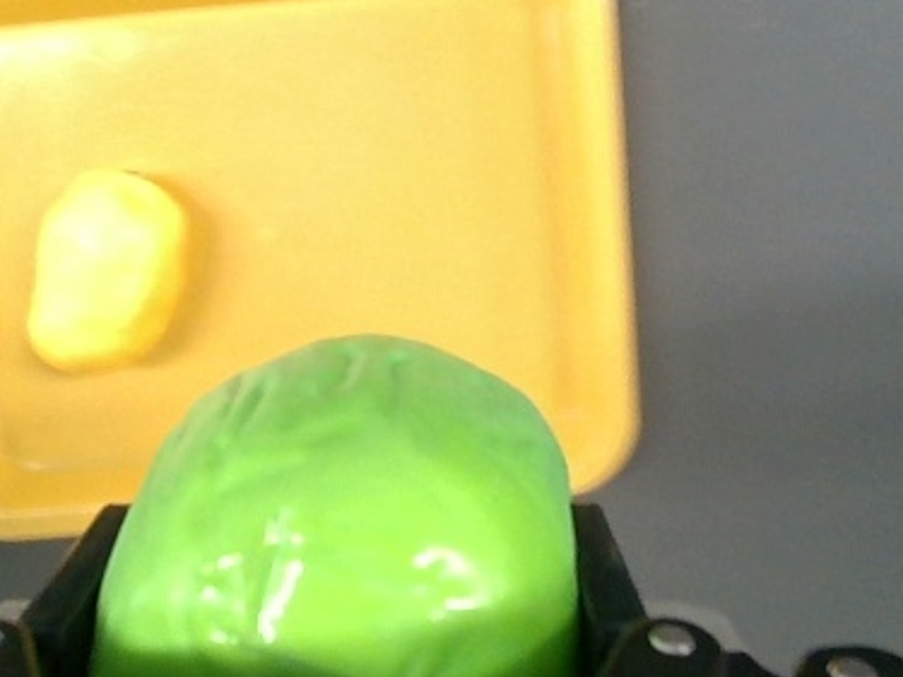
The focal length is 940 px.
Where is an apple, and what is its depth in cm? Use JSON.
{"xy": [328, 574], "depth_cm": 11.1}
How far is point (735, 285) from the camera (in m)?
0.45
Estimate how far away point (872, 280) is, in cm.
44.9
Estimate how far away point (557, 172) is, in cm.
43.7
